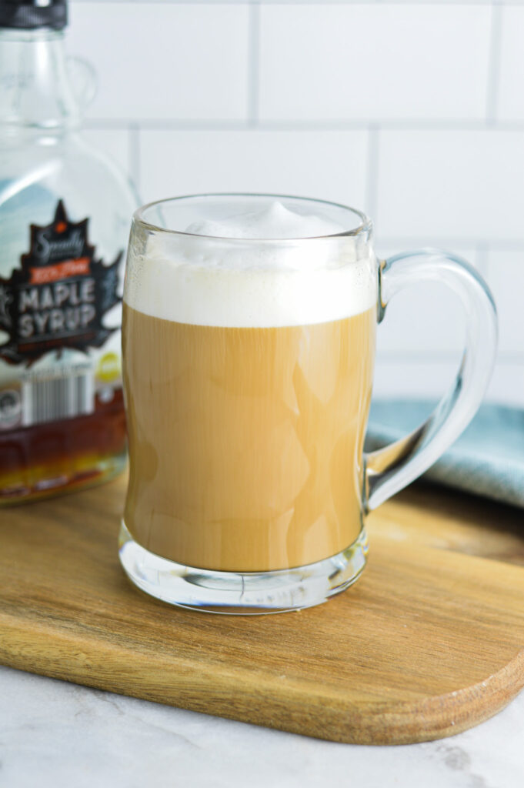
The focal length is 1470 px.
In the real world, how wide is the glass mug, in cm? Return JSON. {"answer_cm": 13.3}
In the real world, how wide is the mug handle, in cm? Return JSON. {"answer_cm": 4.1}
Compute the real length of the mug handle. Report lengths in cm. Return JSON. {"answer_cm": 8.7}
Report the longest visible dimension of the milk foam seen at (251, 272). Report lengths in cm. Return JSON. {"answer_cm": 7.6}
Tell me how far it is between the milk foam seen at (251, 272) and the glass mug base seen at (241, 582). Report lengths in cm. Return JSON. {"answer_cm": 10.1}
